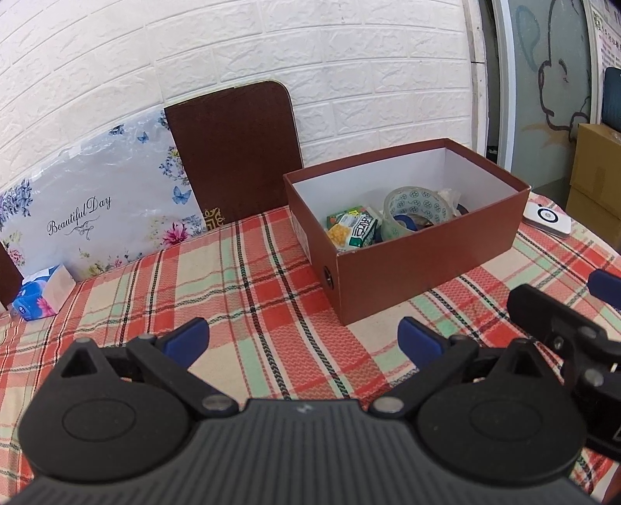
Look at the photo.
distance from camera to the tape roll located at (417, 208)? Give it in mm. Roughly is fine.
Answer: About 380mm
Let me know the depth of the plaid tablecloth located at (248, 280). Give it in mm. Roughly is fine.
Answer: About 396mm
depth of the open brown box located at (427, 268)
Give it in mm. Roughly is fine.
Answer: About 294mm
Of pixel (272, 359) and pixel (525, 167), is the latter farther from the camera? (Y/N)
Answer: Y
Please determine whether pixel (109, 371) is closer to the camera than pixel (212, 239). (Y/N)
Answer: Y
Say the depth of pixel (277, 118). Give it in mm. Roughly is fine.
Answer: About 469mm
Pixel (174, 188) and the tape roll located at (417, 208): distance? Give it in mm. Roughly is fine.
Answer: About 405mm
